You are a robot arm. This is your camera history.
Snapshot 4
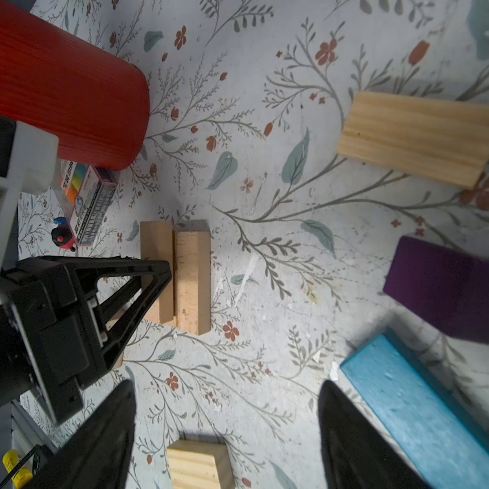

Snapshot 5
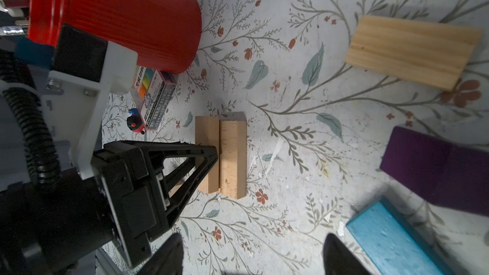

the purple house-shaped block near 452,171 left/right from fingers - Right 3.7 inches
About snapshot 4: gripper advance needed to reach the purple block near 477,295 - 0.7 inches
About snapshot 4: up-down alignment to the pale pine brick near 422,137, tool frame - Up 2.8 inches
